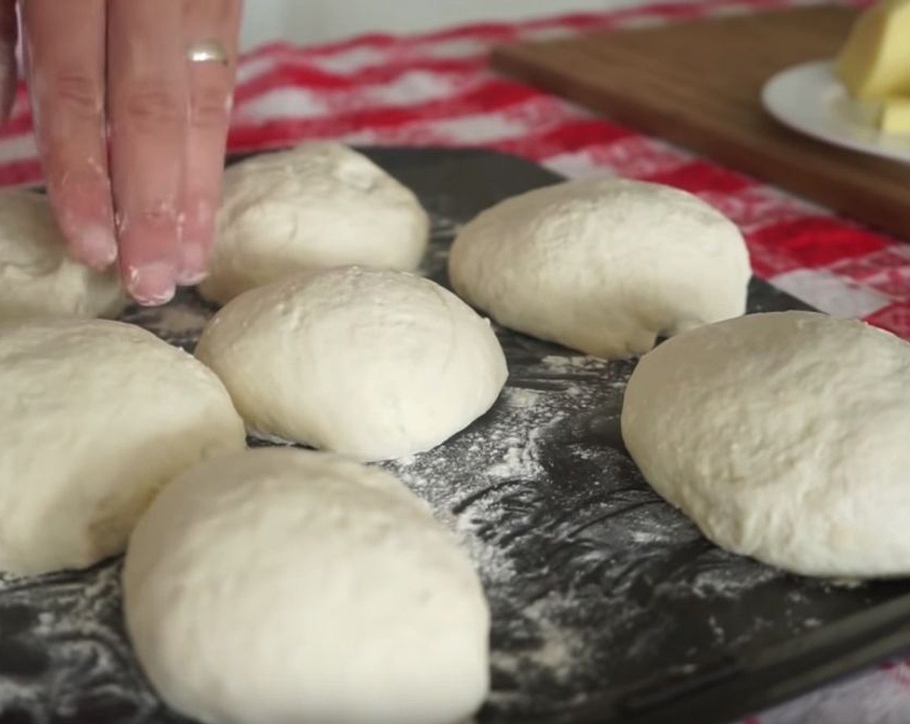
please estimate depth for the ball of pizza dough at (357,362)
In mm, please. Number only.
486
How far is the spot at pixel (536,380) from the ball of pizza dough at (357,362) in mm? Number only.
70
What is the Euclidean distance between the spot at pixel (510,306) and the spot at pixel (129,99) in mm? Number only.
142
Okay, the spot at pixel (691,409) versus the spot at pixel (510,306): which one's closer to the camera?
spot at pixel (691,409)
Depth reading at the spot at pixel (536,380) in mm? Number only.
531
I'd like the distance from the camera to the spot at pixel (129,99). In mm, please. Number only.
484
